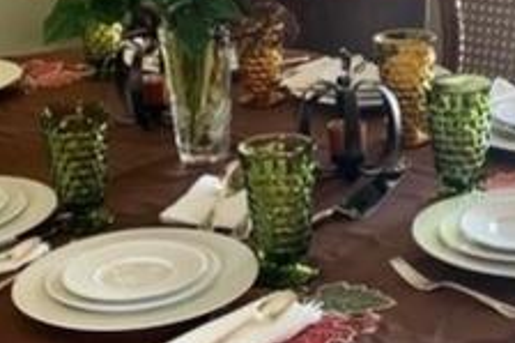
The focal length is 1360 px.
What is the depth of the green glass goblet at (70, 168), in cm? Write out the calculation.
Opposite edges: (73, 104), (80, 233)
Actual span across the line of sight ≈ 17.7 cm
Apparent span = √((80 − 73)² + (233 − 104)²) = 129 px
Depth = focal length × actual span ÷ apparent span = 1360 × 17.7 ÷ 129 = 186.6 cm
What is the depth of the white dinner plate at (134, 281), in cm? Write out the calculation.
Opposite edges: (9, 293), (257, 271)
Actual span across the line of sight ≈ 29.7 cm
Apparent span = √((257 − 9)² + (293 − 271)²) = 249 px
Depth = focal length × actual span ÷ apparent span = 1360 × 29.7 ÷ 249 = 162.2 cm
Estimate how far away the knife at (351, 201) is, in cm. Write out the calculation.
Opposite edges: (319, 229), (399, 167)
Actual span across the line of sight ≈ 14.1 cm
Apparent span = √((399 − 319)² + (229 − 167)²) = 101 px
Depth = focal length × actual span ÷ apparent span = 1360 × 14.1 ÷ 101 = 189.9 cm
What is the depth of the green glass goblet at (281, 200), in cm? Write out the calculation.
Opposite edges: (272, 133), (291, 286)
Actual span across the line of sight ≈ 19.0 cm
Apparent span = √((291 − 272)² + (286 − 133)²) = 154 px
Depth = focal length × actual span ÷ apparent span = 1360 × 19.0 ÷ 154 = 167.8 cm
